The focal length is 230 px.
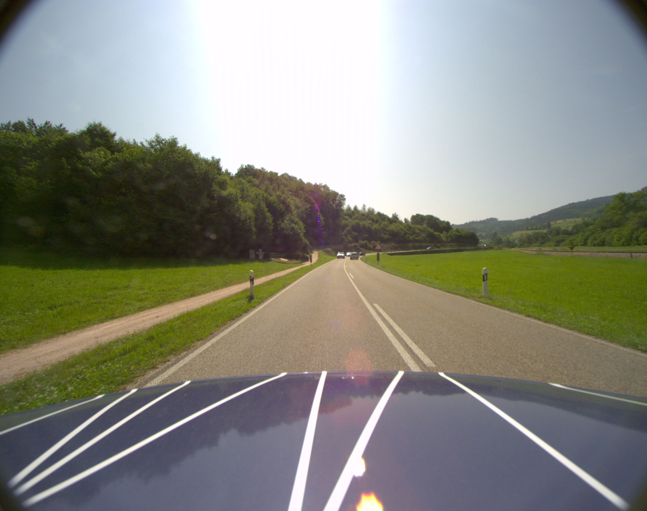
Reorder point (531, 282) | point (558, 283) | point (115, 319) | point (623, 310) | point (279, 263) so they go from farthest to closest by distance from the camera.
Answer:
point (279, 263), point (531, 282), point (558, 283), point (623, 310), point (115, 319)

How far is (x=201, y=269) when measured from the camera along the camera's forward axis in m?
21.7

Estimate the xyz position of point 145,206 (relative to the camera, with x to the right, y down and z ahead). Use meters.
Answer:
(-20.34, -5.83, 25.81)

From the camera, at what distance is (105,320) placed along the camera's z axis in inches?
250

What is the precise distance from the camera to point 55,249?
24306 millimetres

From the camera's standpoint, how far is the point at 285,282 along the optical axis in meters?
13.8

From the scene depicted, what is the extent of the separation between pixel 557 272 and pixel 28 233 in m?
52.4

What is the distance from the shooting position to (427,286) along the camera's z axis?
1156cm

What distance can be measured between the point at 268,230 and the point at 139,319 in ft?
119

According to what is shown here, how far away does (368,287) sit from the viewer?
11.4 meters

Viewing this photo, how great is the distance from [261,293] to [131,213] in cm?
2336

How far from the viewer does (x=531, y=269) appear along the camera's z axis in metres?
20.5

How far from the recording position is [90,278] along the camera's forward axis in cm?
1373

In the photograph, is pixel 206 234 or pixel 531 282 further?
pixel 206 234

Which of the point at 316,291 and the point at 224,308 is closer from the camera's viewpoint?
the point at 224,308

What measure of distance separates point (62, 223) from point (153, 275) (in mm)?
23084

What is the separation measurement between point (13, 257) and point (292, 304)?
85.7 feet

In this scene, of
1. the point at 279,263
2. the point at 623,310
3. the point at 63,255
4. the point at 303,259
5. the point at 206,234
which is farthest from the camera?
the point at 303,259

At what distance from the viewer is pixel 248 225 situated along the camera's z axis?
1388 inches

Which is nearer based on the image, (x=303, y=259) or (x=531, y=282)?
(x=531, y=282)

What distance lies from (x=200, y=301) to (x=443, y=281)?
1443 cm

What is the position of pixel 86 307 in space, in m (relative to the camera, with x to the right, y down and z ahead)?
(-7.76, 1.61, 7.40)

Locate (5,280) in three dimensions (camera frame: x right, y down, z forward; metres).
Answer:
(-16.80, 1.17, 11.93)
